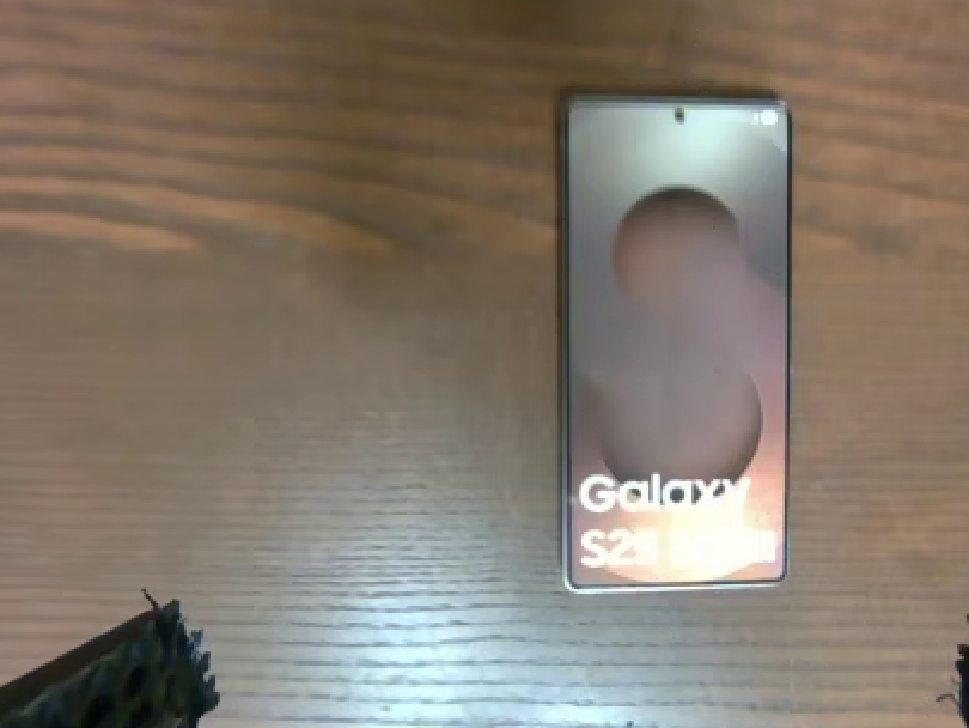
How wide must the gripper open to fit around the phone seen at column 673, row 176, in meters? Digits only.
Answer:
0.077
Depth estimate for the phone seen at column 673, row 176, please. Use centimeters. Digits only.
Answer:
25.7
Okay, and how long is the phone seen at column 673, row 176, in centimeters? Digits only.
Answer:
16.3
